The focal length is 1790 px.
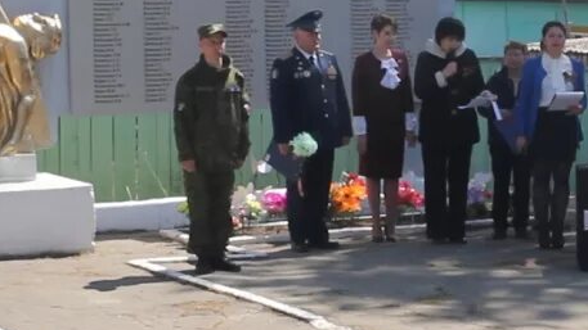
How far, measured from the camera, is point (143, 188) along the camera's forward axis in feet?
54.3

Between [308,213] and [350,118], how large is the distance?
93 cm

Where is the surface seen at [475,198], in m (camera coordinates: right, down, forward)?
(1.63, 0.30, 16.06)

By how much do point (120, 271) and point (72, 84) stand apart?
2927 millimetres

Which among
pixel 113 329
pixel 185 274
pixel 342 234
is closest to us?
pixel 113 329

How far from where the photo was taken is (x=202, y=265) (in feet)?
41.4

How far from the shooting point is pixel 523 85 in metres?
13.8

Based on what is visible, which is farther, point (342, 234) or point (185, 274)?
point (342, 234)

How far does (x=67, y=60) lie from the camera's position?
50.3 ft

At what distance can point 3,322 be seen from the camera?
1069 cm

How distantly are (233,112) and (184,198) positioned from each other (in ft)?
10.8

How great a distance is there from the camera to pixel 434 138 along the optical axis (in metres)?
14.1

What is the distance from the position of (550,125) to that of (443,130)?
950mm

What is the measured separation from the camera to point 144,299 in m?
11.6

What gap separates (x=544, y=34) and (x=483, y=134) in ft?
13.7

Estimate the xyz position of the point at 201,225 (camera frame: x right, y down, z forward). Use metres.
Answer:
(-0.65, 0.42, 12.57)

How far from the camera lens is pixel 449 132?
14.1 metres

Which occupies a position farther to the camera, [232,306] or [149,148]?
[149,148]

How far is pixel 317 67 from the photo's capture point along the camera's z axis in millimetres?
13717

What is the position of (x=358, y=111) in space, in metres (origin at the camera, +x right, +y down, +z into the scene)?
(0.51, -0.43, 14.23)

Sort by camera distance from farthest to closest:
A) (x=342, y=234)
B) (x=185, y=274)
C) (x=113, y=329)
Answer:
(x=342, y=234), (x=185, y=274), (x=113, y=329)

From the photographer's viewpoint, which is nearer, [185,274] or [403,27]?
[185,274]

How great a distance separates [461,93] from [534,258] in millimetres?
1595
